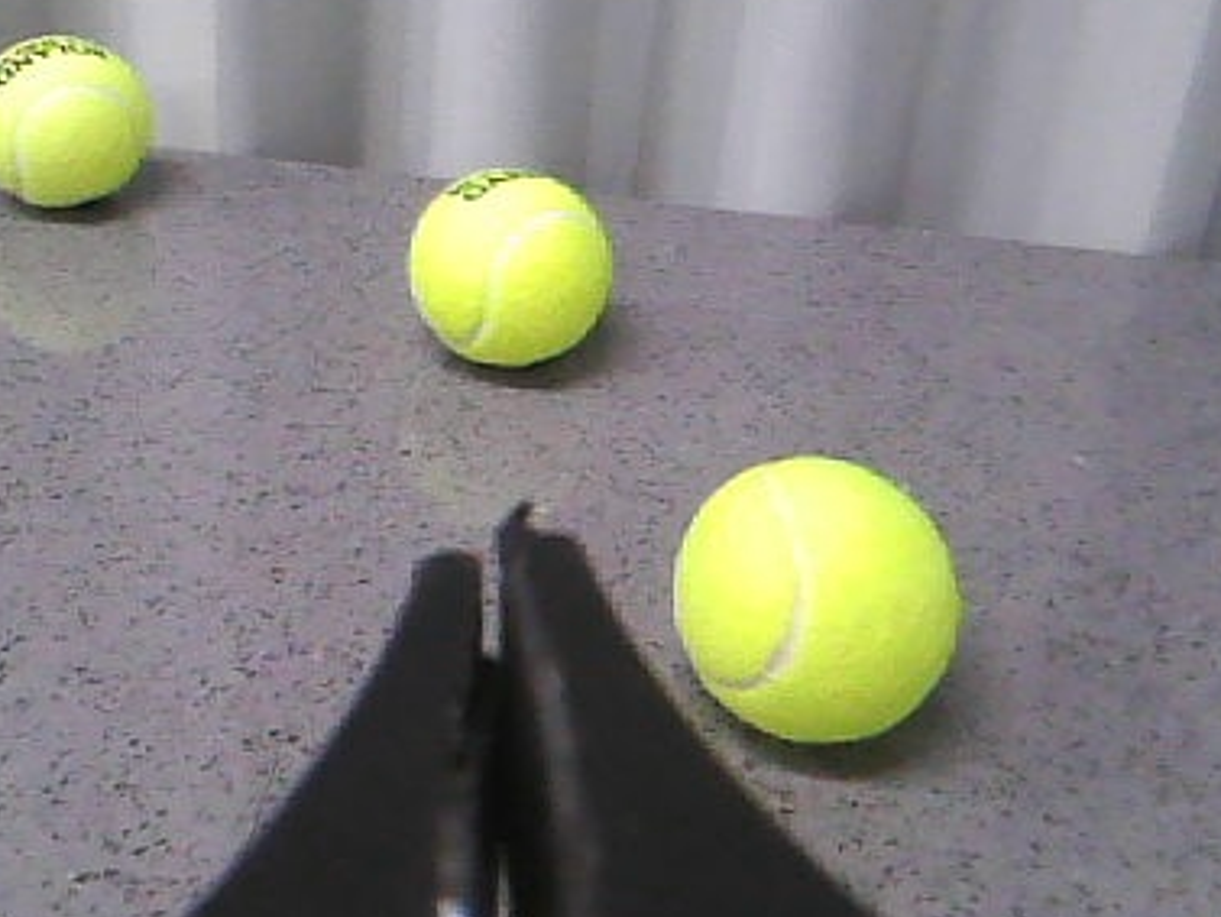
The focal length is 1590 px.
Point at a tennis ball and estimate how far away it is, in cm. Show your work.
Position in the image: (817, 584)
Edge pixels: (675, 599), (960, 599)
Size in the image = 960 - 675 = 285 px
Physical size ≈ 6.5 cm
Depth = focal length × physical size / size in the image = 1590 × 6.5 / 285 = 36.3 cm
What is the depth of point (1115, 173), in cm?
65.2
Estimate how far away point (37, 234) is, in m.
0.603
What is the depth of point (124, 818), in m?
0.349
